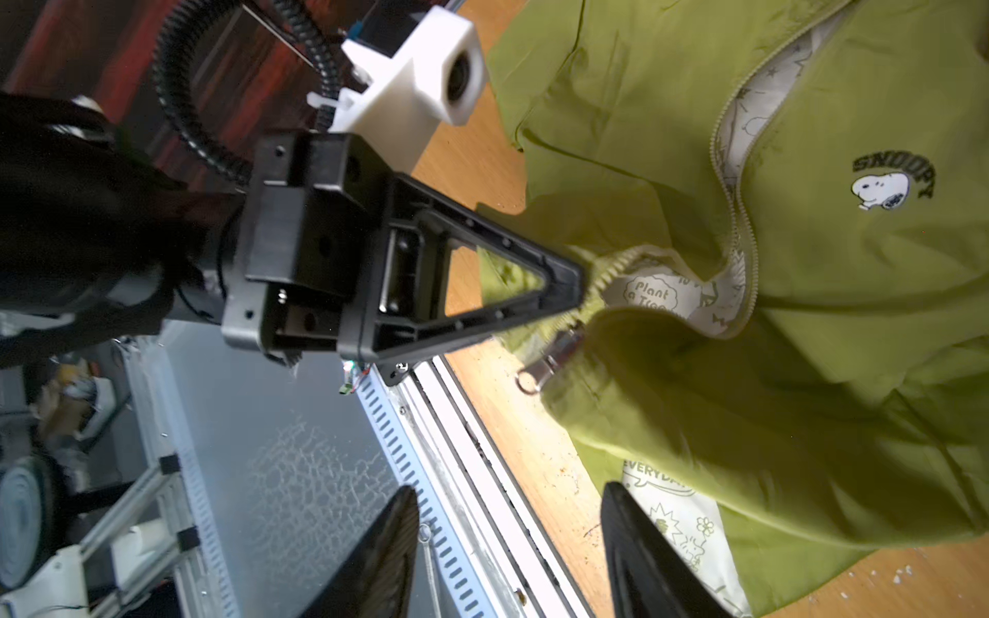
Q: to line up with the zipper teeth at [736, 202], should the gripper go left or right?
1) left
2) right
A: 2
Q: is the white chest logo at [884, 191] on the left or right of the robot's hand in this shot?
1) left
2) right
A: 2
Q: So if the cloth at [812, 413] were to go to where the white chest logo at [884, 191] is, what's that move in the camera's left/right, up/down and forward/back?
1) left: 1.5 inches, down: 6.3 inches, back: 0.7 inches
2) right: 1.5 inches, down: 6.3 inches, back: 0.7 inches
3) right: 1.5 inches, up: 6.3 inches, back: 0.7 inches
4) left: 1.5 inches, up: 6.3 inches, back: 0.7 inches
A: 3
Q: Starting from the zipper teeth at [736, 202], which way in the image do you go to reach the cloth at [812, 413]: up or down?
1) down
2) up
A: 1
